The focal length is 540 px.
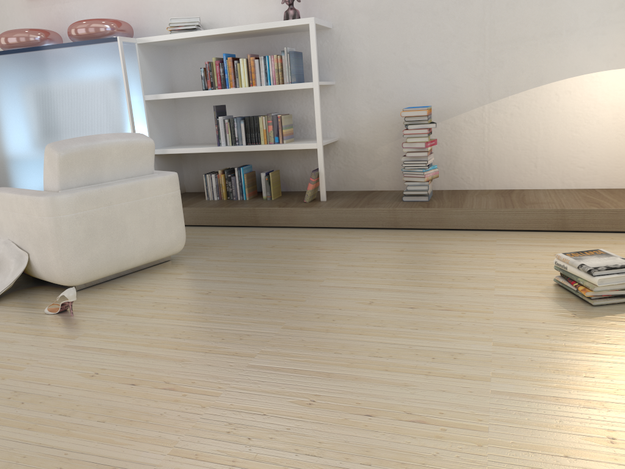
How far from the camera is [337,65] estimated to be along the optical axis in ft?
14.8

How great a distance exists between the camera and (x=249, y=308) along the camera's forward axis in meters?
2.68

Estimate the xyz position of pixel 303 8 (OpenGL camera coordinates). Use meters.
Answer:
(-0.08, 1.87, -4.48)

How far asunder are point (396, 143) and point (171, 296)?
2.43 metres

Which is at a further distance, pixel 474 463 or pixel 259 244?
pixel 259 244

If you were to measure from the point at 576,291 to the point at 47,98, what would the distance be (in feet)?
14.5

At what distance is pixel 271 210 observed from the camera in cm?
427

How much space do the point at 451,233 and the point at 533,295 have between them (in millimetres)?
1226

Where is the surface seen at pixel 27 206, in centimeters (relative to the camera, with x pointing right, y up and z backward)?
(-157, 15, -298)

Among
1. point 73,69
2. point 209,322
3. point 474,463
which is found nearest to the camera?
point 474,463

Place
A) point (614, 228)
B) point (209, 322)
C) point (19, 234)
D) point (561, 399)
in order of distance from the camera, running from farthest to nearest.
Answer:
1. point (614, 228)
2. point (19, 234)
3. point (209, 322)
4. point (561, 399)

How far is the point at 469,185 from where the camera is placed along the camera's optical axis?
14.5 ft

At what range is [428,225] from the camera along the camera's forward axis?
3894mm

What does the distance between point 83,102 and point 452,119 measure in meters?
3.09

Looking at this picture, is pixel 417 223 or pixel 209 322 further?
pixel 417 223

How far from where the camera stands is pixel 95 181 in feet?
10.3

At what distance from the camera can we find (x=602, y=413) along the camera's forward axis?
1.66 m

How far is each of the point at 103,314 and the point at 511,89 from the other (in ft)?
10.8

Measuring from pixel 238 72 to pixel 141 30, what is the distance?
1293 mm

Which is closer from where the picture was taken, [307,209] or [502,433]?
[502,433]

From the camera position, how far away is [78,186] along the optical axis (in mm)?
3077

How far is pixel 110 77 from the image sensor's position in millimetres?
4463

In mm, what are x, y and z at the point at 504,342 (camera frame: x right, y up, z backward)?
(762, -428, -2149)
